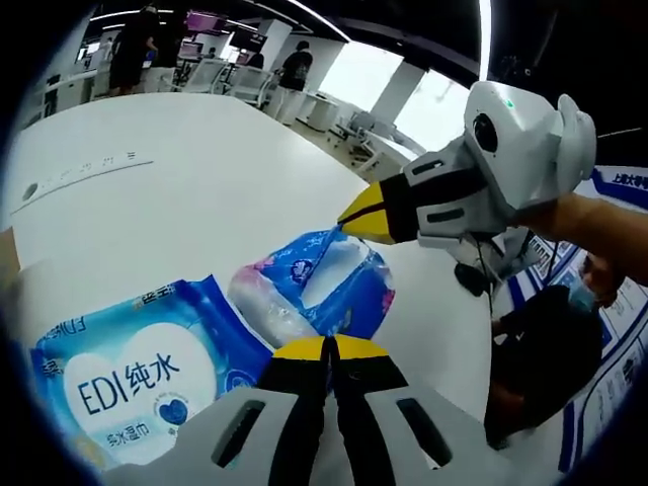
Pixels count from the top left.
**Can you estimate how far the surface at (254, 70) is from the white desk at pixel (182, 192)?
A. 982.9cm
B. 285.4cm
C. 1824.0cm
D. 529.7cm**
B.

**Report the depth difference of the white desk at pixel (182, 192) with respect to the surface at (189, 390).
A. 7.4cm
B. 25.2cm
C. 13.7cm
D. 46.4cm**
C.

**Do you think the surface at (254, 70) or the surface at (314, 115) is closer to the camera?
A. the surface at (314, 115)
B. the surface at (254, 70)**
B.

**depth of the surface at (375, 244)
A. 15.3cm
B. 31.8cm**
B.

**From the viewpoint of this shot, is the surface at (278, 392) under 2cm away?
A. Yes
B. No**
B.

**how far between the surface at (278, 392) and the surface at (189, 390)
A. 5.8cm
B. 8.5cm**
A.

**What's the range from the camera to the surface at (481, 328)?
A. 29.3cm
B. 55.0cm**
A.

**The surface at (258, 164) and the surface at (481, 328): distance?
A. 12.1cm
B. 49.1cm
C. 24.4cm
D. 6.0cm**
B.

